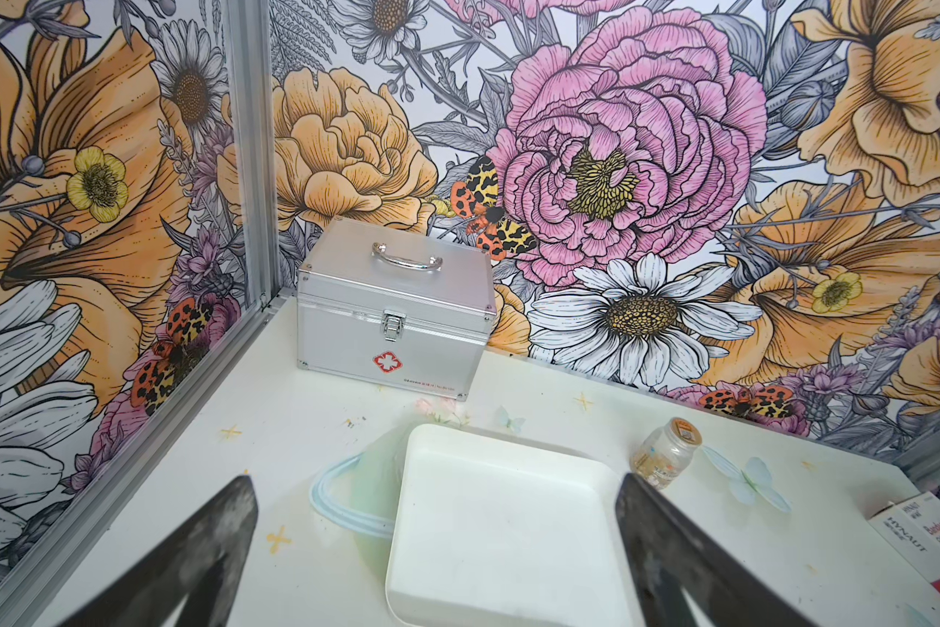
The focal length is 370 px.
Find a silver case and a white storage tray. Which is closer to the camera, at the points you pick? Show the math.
Silver case: pixel (359, 296), depth: about 45.9 cm
White storage tray: pixel (508, 547), depth: about 40.7 cm
Depths: 40.7 < 45.9
Closer to the camera: white storage tray
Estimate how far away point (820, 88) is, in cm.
41.7
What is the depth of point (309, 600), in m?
0.34
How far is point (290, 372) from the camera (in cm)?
52.5
